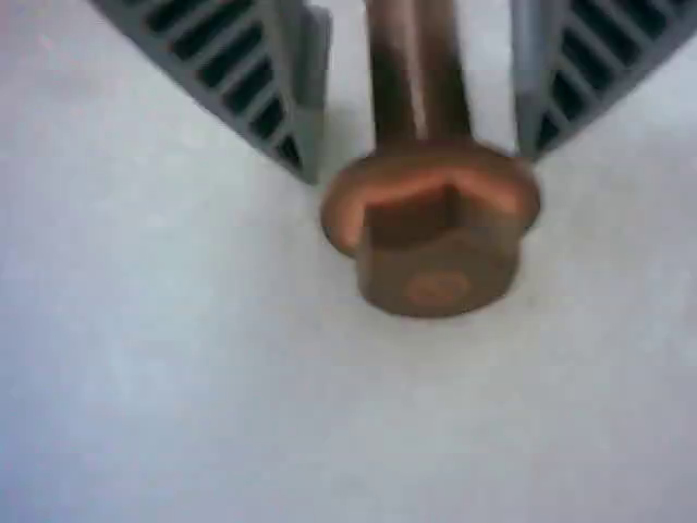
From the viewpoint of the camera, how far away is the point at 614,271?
0.124 meters

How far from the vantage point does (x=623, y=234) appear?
0.392 feet

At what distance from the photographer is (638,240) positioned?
0.120 meters

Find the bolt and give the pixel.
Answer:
(429, 233)

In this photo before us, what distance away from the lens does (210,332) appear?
136 mm

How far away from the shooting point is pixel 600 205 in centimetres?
11.6
